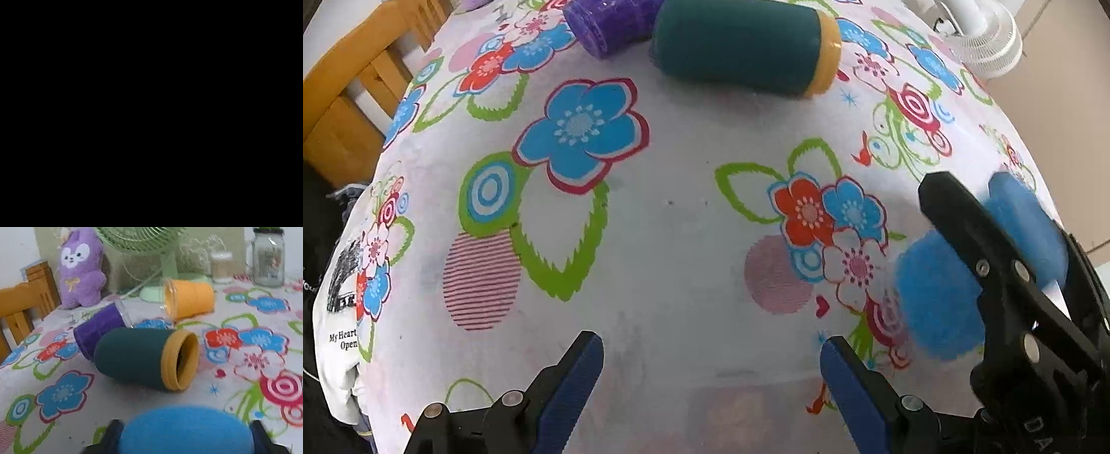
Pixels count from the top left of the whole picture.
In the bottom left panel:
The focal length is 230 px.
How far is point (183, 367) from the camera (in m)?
0.26
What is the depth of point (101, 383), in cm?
26.9
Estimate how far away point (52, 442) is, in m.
0.20
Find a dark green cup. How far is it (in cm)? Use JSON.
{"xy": [146, 358], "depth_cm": 21.8}
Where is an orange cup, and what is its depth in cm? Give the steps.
Location: (189, 297)
Edges: (189, 280), (189, 318)
Size in the image = 318 − 280 = 38 px
Real size ≈ 6.3 cm
Depth = focal length × real size / size in the image = 230 × 6.3 / 38 = 38.1 cm
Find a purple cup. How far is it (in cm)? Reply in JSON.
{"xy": [98, 330], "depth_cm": 28.5}
